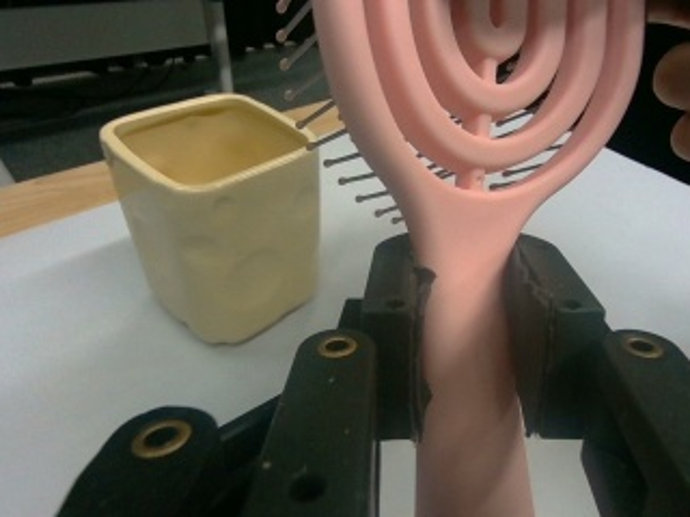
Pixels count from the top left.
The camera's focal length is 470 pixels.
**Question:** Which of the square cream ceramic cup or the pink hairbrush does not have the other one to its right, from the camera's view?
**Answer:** The pink hairbrush

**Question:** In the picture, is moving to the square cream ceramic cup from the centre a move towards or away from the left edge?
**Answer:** Towards

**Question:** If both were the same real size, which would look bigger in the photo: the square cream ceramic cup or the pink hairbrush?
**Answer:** The pink hairbrush

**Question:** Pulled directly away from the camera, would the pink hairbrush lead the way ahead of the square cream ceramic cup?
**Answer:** No

